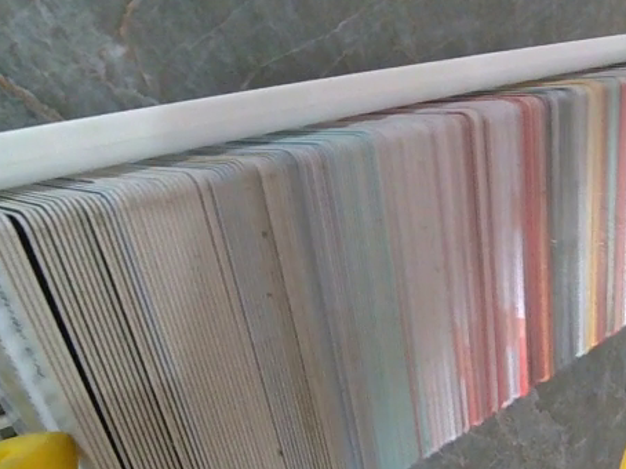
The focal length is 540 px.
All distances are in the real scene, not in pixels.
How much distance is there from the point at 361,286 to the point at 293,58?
0.08 metres

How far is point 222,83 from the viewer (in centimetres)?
14.5

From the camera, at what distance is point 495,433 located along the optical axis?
0.25 m

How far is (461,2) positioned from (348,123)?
98mm

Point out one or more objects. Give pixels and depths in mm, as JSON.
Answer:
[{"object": "holder", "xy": [248, 111], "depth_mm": 106}]

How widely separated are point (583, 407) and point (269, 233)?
0.882 feet

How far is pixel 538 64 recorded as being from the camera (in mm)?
147

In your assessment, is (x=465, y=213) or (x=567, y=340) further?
(x=567, y=340)

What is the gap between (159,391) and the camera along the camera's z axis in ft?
0.30

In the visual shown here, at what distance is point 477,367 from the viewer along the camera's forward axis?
0.14 metres

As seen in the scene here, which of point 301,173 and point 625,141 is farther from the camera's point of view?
point 625,141

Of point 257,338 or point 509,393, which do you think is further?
point 509,393

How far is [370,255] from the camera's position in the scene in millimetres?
109

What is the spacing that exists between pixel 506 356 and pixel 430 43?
0.340ft

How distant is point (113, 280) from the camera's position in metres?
0.08

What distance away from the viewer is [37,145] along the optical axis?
0.09m

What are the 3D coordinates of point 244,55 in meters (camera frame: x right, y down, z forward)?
(-0.018, -0.047, 0.146)

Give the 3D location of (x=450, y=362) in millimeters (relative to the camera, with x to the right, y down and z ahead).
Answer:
(34, 31, 129)
